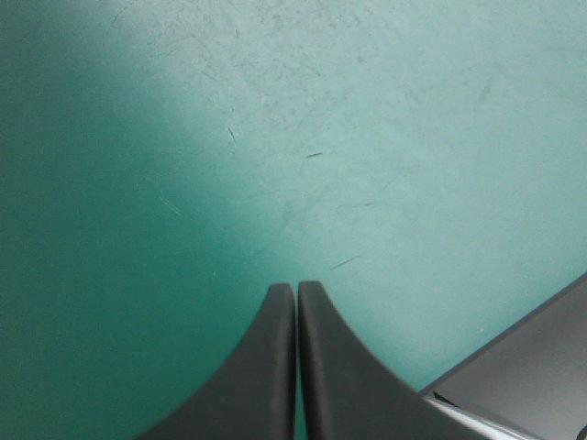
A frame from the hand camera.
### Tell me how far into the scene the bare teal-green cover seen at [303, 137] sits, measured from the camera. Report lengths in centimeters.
26.1 centimeters

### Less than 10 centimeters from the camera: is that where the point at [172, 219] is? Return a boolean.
false

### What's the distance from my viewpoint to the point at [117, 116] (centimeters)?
28.2 centimeters

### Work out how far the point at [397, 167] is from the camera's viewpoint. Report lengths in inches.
9.7 inches

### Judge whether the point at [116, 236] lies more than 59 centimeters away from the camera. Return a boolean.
false

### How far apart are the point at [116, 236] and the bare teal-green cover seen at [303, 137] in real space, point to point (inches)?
4.7 inches

